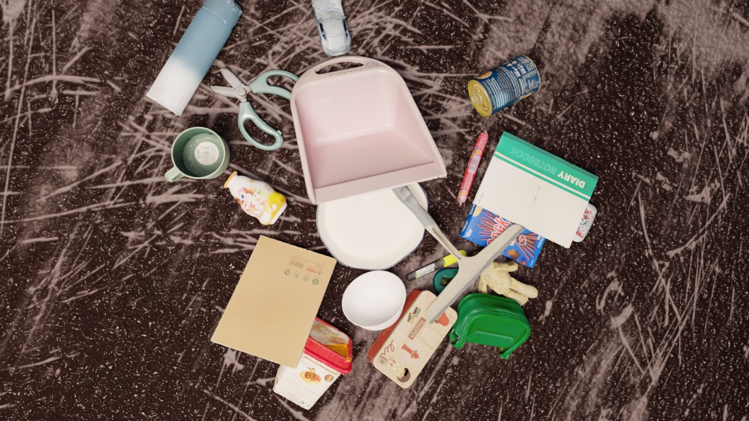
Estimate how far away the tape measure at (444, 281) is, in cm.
102.2
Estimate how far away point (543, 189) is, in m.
0.998
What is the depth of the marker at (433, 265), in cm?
102.3
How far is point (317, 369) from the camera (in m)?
0.896
